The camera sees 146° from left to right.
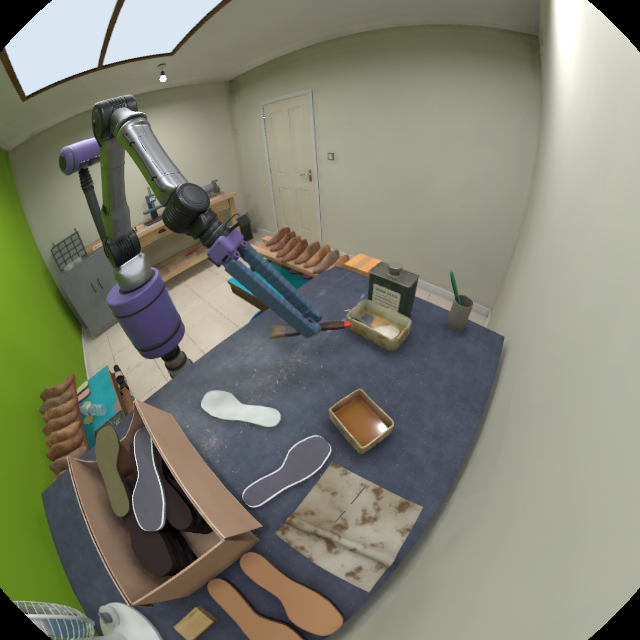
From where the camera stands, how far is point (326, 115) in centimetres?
197.1

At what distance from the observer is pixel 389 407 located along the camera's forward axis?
61.7cm

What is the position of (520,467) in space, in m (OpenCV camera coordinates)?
(0.278, 0.204, 0.227)

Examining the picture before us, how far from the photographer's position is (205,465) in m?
0.429

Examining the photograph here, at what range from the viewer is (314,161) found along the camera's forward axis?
2.416 m

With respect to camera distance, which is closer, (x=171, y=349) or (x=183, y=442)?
(x=183, y=442)

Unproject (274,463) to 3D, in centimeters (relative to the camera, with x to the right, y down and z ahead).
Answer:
(-10.7, 33.9, 52.1)

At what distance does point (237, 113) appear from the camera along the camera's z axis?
2606mm

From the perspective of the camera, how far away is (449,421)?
563 mm

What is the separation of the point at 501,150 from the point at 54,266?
4.608m

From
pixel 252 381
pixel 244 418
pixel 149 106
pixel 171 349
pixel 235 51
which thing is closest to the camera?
pixel 244 418

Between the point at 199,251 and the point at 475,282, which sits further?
the point at 199,251

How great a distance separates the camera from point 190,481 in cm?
33.3

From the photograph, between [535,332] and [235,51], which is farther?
[235,51]

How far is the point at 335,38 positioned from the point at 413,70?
0.898 meters

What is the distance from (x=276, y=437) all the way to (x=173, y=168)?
67.3 centimetres

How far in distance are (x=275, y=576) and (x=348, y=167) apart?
284.0 centimetres

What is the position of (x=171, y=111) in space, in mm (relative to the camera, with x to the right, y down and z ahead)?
(-1909, -2680, 2032)

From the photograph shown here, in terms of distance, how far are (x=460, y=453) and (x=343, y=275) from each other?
84.2 centimetres

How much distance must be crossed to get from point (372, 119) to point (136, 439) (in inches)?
103.57

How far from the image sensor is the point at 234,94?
2402mm

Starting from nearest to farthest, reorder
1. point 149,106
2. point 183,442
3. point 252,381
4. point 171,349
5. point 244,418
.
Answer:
point 183,442, point 244,418, point 252,381, point 171,349, point 149,106

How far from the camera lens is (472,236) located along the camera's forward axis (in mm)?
1816
